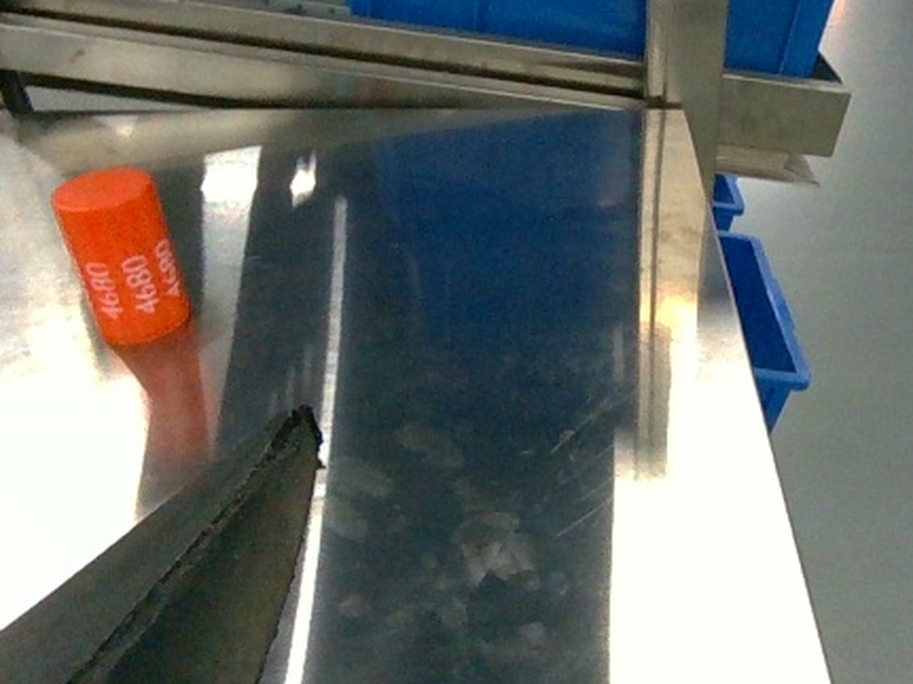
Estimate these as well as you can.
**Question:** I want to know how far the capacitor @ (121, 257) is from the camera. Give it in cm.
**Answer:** Somewhere near 42.4 cm.

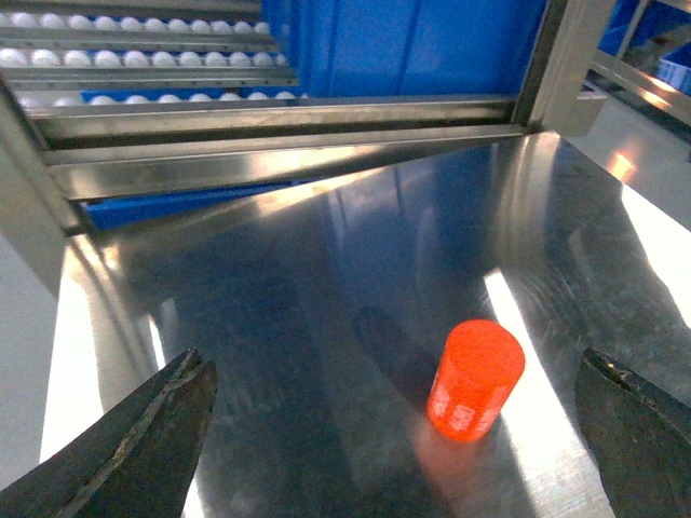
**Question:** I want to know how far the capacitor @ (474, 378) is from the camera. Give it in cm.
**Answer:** Somewhere near 24.6 cm.

